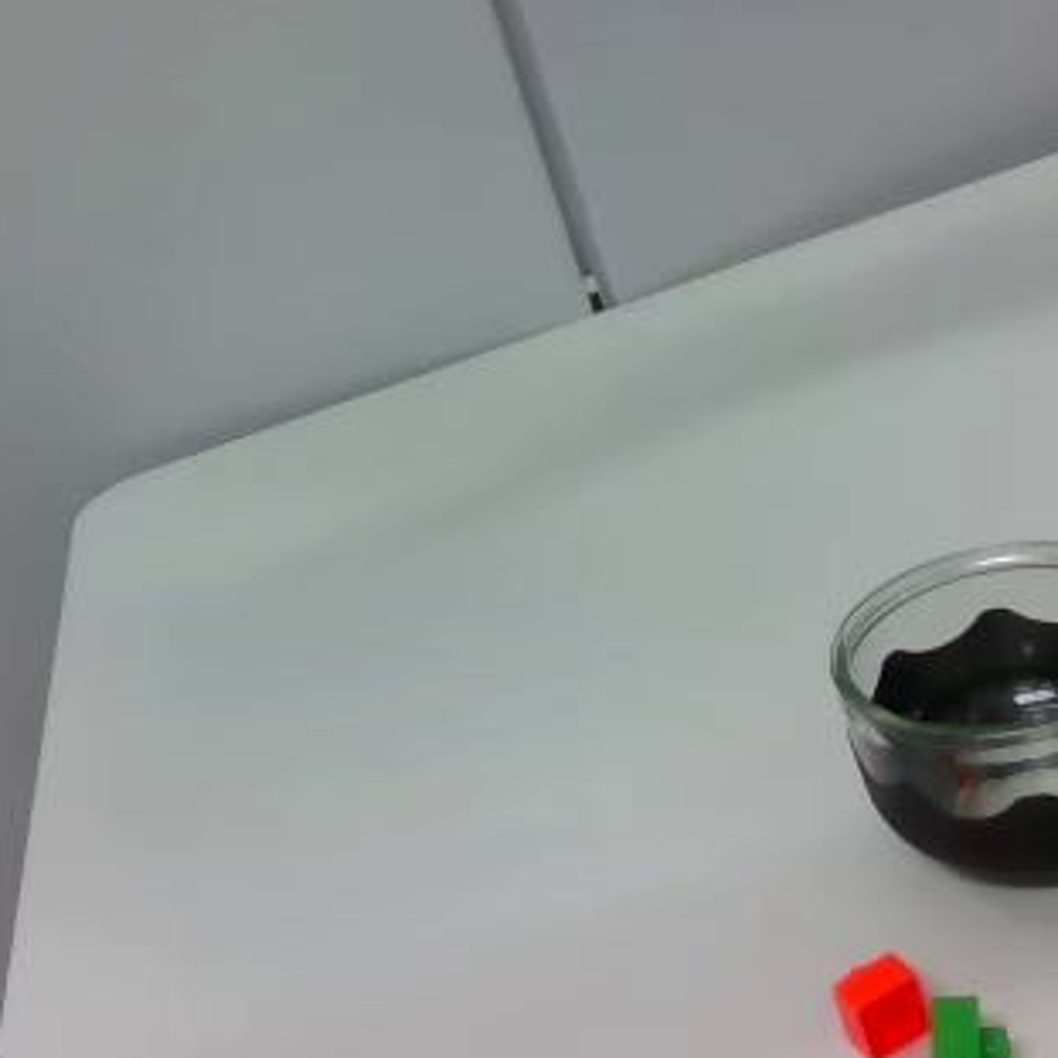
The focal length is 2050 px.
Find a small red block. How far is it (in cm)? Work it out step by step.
Position in the image: (879, 1001)
Edge pixels: (844, 1027), (920, 989)
Span in the image = √((920 - 844)² + (1027 - 989)²) = 85 px
Actual span ≈ 1.8 cm
Distance = focal length × actual span / span in the image = 2050 × 1.8 / 85 = 43.4 cm
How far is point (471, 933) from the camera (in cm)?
51.3
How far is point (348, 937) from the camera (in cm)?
52.9
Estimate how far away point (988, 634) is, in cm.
49.8
